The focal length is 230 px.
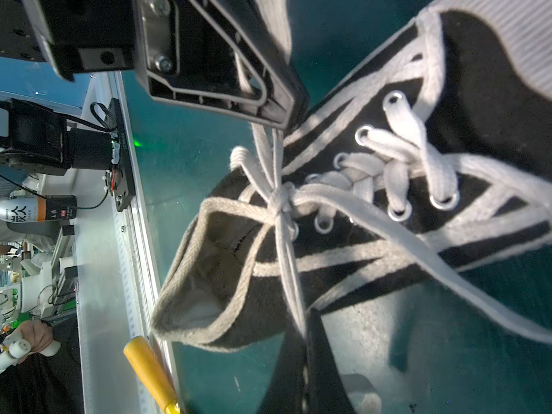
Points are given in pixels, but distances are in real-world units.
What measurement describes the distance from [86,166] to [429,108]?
501 millimetres

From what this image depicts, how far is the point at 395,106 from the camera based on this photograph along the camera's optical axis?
0.267 feet

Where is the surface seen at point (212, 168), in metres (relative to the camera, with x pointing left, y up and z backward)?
(0.064, 0.039, -0.247)

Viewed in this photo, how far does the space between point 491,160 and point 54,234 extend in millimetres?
1098

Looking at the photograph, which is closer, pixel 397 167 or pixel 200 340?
pixel 397 167

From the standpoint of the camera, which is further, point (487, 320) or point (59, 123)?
point (59, 123)

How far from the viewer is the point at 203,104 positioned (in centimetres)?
10.6

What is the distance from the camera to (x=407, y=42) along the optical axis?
0.267 feet

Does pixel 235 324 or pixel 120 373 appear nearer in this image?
pixel 235 324

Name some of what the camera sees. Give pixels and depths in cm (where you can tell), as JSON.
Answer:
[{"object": "laces", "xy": [414, 144]}, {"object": "knot", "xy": [283, 200], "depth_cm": 9.3}]

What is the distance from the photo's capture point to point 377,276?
0.279 feet

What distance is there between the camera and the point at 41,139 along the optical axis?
0.36 m

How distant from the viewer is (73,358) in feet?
2.77

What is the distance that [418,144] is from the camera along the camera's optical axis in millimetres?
73

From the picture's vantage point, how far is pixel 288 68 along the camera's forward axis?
0.08 meters

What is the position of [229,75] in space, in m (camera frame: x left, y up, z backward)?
(0.021, 0.058, -0.108)

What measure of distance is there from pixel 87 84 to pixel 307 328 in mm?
837

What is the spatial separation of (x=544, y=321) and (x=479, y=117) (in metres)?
0.08
